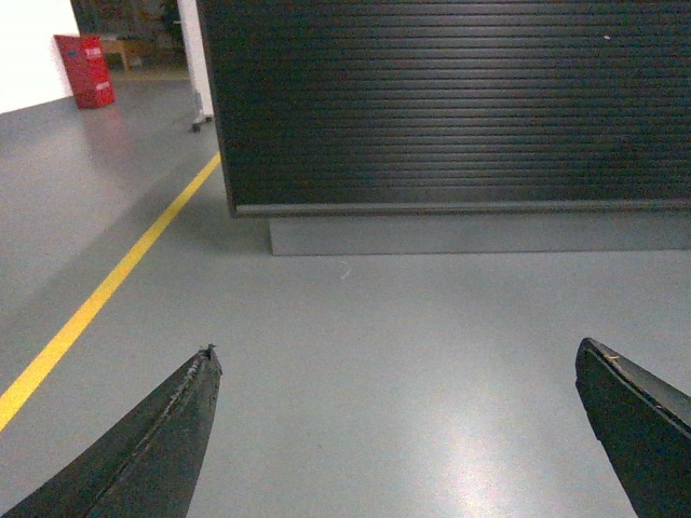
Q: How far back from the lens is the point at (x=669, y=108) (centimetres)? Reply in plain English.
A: It's roughly 114.3 cm from the lens.
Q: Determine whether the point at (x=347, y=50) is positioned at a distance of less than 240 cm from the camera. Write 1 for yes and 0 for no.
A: 1
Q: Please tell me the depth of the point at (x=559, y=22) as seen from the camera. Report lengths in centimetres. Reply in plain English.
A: Its depth is about 94.5 cm.
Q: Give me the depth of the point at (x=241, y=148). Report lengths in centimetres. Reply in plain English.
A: That's 112.7 cm.
